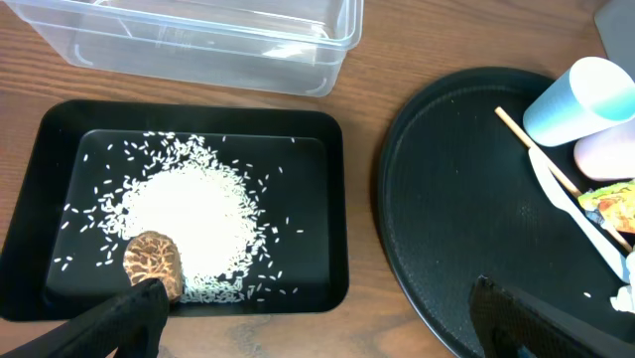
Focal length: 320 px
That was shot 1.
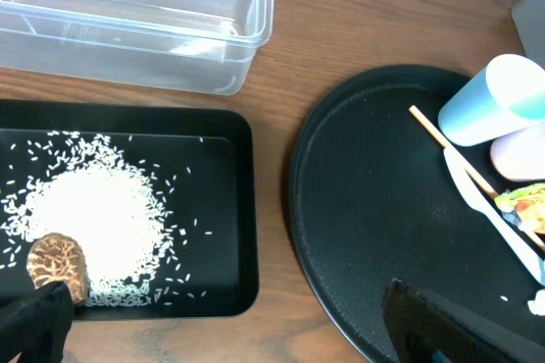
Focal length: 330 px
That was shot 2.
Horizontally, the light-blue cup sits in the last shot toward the right.
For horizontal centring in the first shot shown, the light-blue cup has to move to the left.
